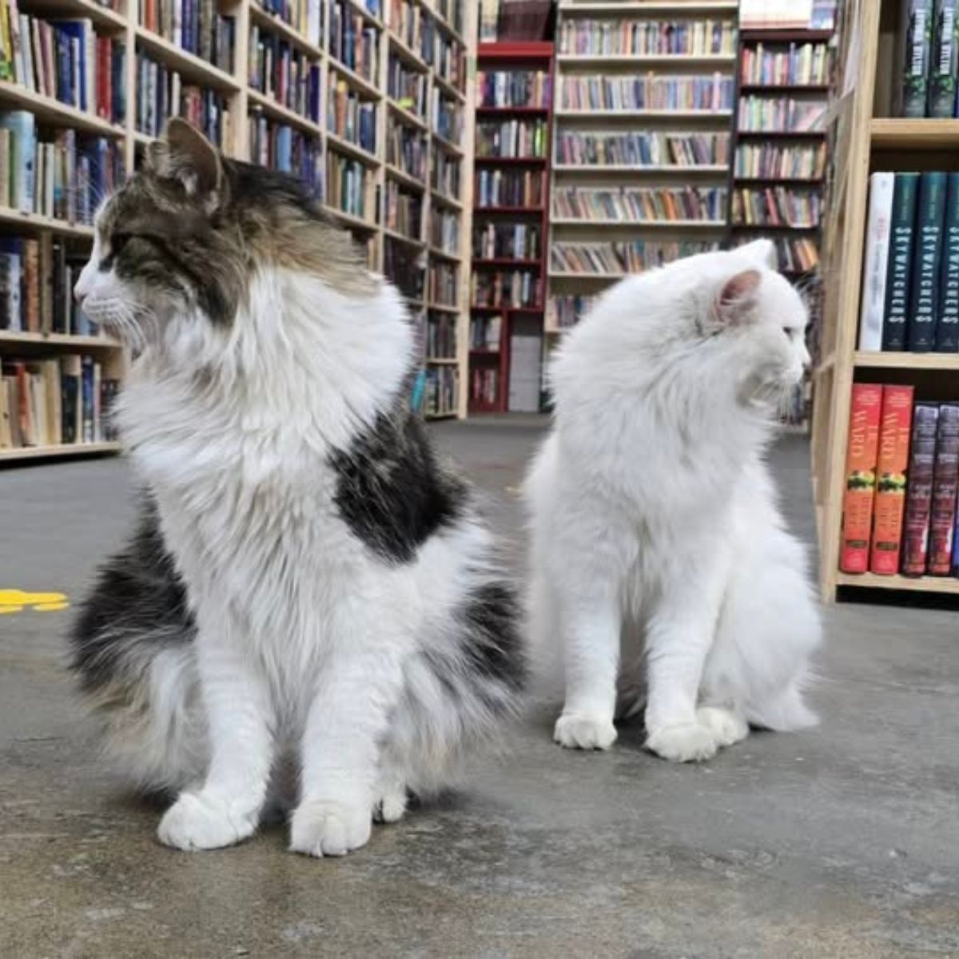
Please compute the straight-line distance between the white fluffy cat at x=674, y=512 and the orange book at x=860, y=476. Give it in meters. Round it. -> 0.6
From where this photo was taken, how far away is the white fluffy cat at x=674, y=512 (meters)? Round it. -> 1.4
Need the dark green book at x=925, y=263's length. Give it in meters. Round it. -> 0.2
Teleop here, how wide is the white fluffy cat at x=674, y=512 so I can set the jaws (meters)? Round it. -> 0.2
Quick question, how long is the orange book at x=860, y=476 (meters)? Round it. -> 0.2
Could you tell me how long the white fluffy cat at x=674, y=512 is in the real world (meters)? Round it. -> 0.4
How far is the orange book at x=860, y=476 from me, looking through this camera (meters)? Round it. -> 2.0
